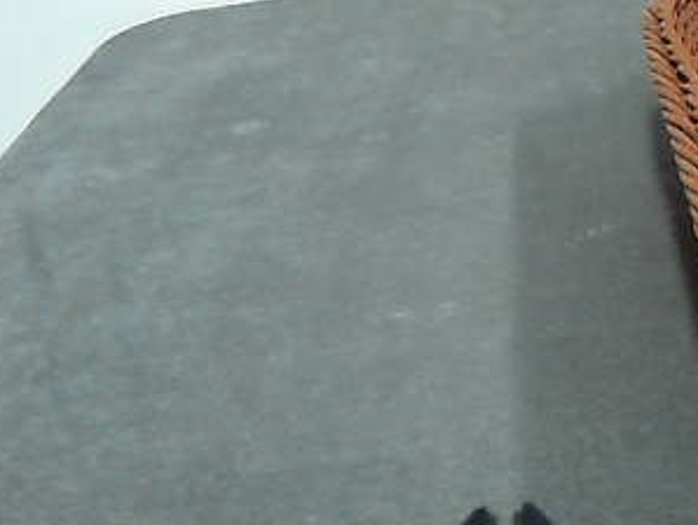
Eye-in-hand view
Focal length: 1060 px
The point at [336, 123] sits 21.0 inches from the camera.
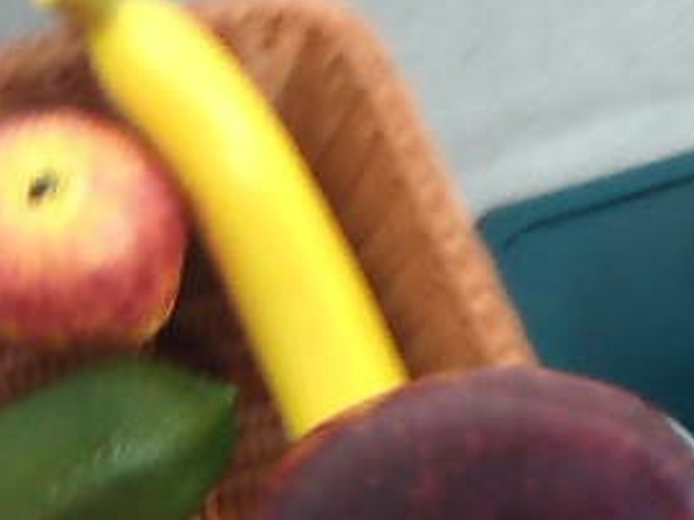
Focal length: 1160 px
The point at [52, 295] sits 13.2 inches from the camera.
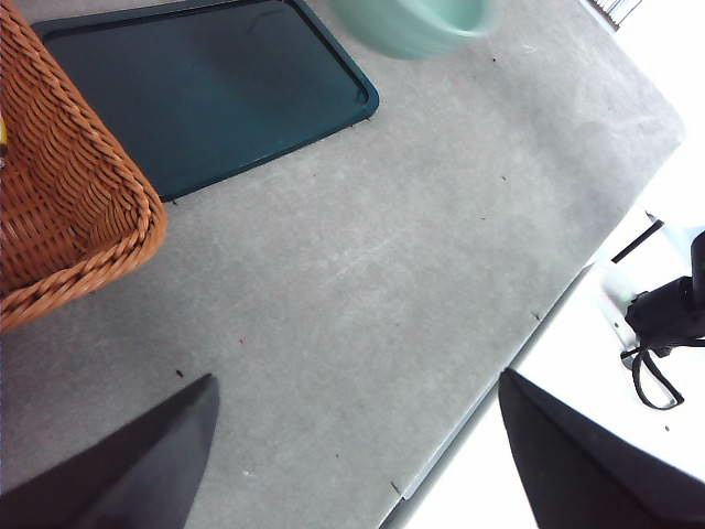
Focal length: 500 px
The point at [282, 229] sits 15.2 inches from the camera.
